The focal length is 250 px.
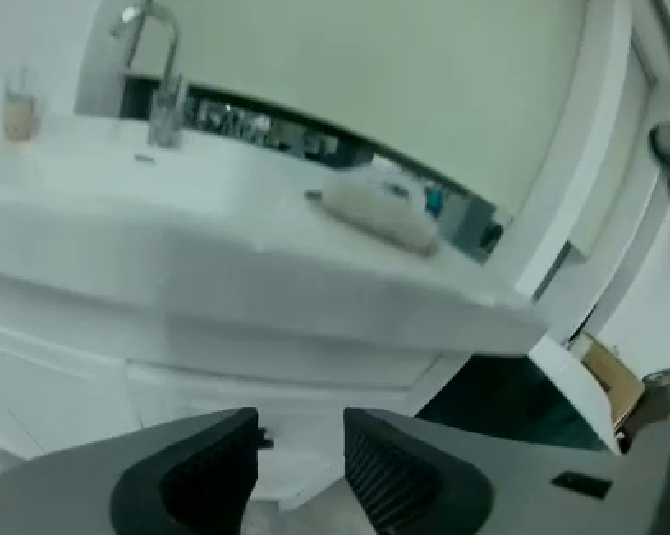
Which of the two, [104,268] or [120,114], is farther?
[120,114]

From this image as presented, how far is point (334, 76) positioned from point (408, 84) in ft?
0.757

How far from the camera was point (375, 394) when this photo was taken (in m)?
0.238

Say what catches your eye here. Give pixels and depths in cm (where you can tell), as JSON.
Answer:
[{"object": "bench", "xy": [181, 224], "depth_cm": 9.7}, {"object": "shut white drawer", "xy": [284, 376]}]

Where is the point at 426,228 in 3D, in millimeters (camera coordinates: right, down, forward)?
(123, -52, 330)

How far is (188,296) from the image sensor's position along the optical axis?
0.111m

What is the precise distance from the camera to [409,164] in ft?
2.946

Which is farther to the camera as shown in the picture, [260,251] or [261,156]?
[261,156]

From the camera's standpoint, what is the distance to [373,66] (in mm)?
633

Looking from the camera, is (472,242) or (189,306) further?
(472,242)

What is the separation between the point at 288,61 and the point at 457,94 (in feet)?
1.795

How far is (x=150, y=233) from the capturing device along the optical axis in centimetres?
9.3

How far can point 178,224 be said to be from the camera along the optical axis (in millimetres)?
96

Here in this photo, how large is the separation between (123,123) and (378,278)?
63.6cm

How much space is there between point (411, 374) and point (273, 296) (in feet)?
0.607

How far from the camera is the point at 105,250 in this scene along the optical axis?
8.8 centimetres

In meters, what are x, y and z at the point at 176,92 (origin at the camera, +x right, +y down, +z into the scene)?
(-0.256, -0.307, 0.326)

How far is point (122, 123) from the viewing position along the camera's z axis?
390mm
